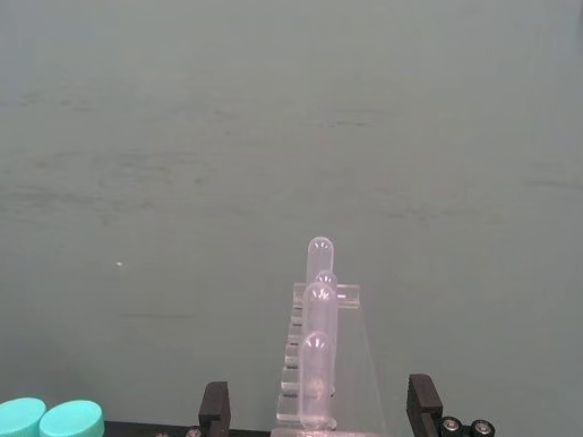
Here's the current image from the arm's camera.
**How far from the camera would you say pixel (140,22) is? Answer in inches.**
22.9 inches.

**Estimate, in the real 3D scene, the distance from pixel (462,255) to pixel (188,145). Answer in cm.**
41.6 centimeters.

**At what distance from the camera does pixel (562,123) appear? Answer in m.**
0.583 meters.

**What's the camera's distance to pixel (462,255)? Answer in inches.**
24.9 inches.

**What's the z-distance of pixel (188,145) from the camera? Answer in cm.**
62.1 centimeters.

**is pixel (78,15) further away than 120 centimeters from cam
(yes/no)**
No.

